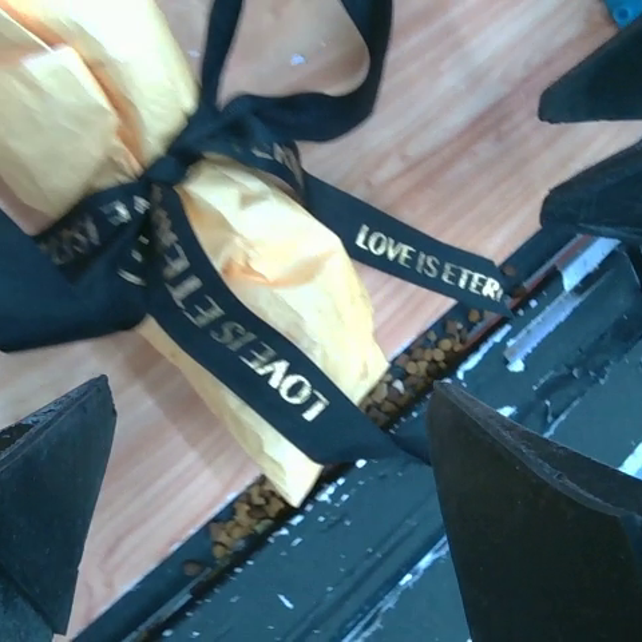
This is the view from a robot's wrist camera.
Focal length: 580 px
1. Which direction in the image should the black strap at pixel (125, 288) move to be in line with the gripper? Select right or left.
A. right B. left
A.
2. Is the paper at pixel (58, 79) located at a straight-line distance greater than 6.7 inches from the gripper's fingertips?
A. Yes B. No
B.
3. For the paper at pixel (58, 79) to reach the black strap at pixel (125, 288), which vertical direction in the image does it need to move?
A. down B. up
A.
